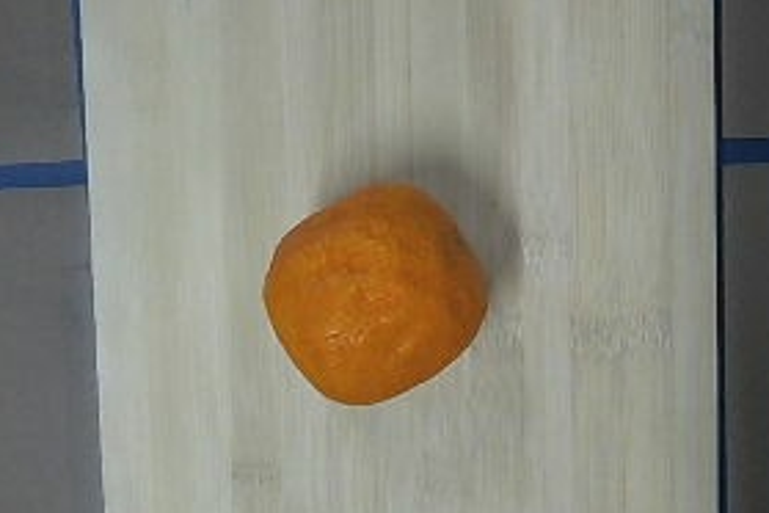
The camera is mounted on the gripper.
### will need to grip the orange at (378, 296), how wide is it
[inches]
2.9

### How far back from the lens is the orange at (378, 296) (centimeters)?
42.3

